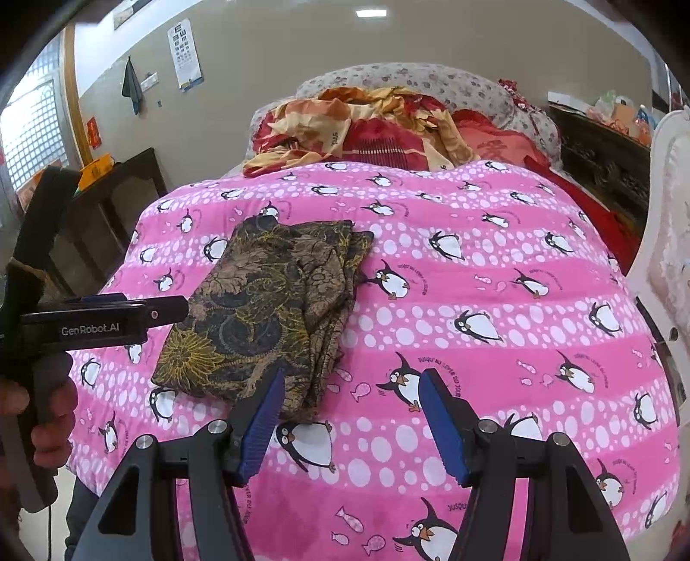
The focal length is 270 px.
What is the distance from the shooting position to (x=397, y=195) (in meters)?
0.435

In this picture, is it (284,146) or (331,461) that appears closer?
(331,461)

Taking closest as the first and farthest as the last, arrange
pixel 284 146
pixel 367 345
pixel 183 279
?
pixel 367 345 → pixel 183 279 → pixel 284 146

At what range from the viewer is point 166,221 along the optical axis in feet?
1.526

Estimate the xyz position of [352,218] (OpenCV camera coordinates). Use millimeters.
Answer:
(8, -131, 391)

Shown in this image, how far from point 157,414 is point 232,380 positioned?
12.9 centimetres

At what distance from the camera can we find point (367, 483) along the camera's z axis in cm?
17.6

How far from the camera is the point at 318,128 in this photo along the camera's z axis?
2.278 feet

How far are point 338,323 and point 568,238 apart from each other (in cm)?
39.2

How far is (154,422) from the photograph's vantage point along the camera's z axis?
0.228 meters

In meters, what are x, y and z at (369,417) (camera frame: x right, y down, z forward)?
(0.020, 0.099, 0.221)

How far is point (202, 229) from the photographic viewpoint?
1.433 ft

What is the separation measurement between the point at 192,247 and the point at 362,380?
39.7 cm

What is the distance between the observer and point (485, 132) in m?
0.728

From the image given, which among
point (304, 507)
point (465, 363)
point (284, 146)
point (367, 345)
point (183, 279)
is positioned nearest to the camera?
point (304, 507)

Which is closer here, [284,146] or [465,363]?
[465,363]

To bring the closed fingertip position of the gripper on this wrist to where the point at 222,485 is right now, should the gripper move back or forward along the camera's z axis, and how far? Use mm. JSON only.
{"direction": "back", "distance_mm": 76}

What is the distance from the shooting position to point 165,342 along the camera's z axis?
28.0 cm

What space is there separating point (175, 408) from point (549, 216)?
624 mm

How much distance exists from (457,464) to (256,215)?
0.467 meters

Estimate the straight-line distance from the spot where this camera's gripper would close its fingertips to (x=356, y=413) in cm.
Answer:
11.4

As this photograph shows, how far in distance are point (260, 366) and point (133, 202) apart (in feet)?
6.748

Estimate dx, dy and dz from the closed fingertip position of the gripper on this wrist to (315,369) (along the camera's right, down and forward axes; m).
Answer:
(-0.030, 0.022, 0.109)

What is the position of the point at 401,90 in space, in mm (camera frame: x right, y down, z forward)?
(199, -783, 726)

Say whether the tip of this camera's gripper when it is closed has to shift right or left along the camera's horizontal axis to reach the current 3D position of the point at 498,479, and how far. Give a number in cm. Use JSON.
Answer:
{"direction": "right", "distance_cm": 4.0}

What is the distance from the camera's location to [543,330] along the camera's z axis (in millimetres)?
254
